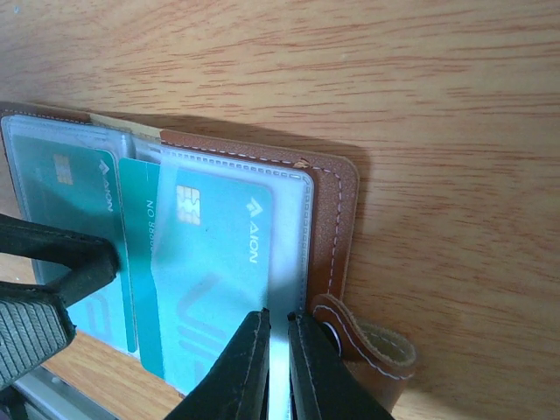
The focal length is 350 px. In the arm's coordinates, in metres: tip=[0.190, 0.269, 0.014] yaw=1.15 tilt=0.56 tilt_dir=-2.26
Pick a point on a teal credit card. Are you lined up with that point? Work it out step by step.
Teal credit card: at (197, 227)
Going straight down, the gripper lands at: (279, 329)
Error right in the image ≈ -0.025 m
Error up in the image ≈ 0.027 m
Image right, in the arm's axes = (cos(yaw), sin(yaw)) = (cos(1.15), sin(1.15)) = (0.408, 0.913)
Image up, in the arm's axes = (-sin(yaw), cos(yaw)) = (-0.913, 0.408)
Move = error right · image right + error up · image up = -0.025 · (0.408, 0.913) + 0.027 · (-0.913, 0.408) = (-0.035, -0.012) m
Target = tip + move = (0.190, 0.269) + (-0.035, -0.012) = (0.155, 0.257) m
Length of the move = √((-0.035)² + (-0.012)²) = 0.037 m
Lined up (within 0.02 m)? 0.037 ≥ 0.02, so no
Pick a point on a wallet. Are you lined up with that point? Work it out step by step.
Wallet: at (141, 161)
Going straight down, the gripper lands at: (279, 329)
Error right in the image ≈ -0.047 m
Error up in the image ≈ 0.044 m
Image right, in the arm's axes = (cos(yaw), sin(yaw)) = (cos(1.15), sin(1.15)) = (0.408, 0.913)
Image up, in the arm's axes = (-sin(yaw), cos(yaw)) = (-0.913, 0.408)
Move = error right · image right + error up · image up = -0.047 · (0.408, 0.913) + 0.044 · (-0.913, 0.408) = (-0.059, -0.025) m
Target = tip + move = (0.190, 0.269) + (-0.059, -0.025) = (0.131, 0.244) m
Length of the move = √((-0.059)² + (-0.025)²) = 0.064 m
Lined up (within 0.02 m)? 0.064 ≥ 0.02, so no
